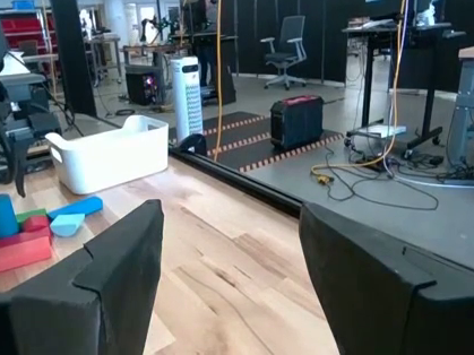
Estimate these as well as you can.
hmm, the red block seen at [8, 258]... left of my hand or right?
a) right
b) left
b)
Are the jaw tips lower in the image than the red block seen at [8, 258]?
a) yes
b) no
b)
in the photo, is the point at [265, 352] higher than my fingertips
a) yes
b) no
b)
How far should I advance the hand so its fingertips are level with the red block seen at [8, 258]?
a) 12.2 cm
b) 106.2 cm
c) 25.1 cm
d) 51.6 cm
c)
